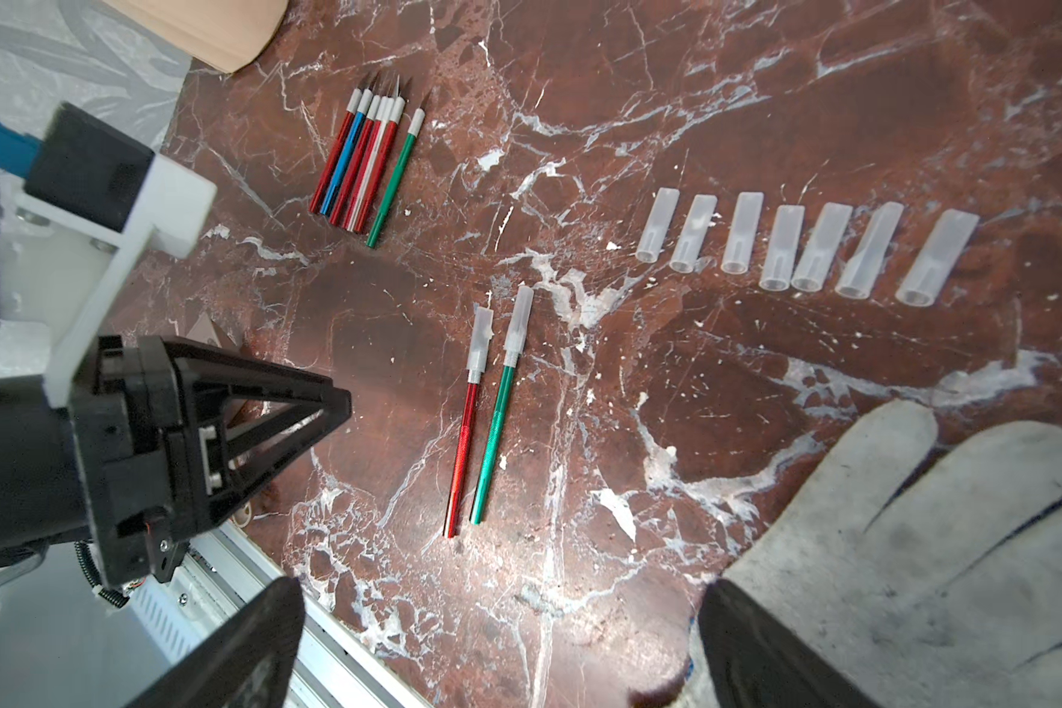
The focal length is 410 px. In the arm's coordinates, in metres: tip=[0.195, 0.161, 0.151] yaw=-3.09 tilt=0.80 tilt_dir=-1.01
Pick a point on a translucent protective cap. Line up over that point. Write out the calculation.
Translucent protective cap: at (922, 284)
Where the gripper would land: (619, 517)
Offset right in the image ≈ 0.134 m
Offset up in the image ≈ 0.098 m
Image right, in the arm's axes = (cos(yaw), sin(yaw)) = (cos(-3.09), sin(-3.09)) = (-0.999, -0.052)
Image up, in the arm's axes = (-sin(yaw), cos(yaw)) = (0.052, -0.999)
Move = offset right * image right + offset up * image up = 0.134 * (-0.999, -0.052) + 0.098 * (0.052, -0.999) = (-0.129, -0.105) m
Goal = tip + move = (0.195, 0.161) + (-0.129, -0.105) = (0.066, 0.056) m
Distance to move = sqrt((-0.129)^2 + (-0.105)^2) = 0.166 m
Lined up before the move (within 0.02 m)? 0.166 >= 0.02, so no
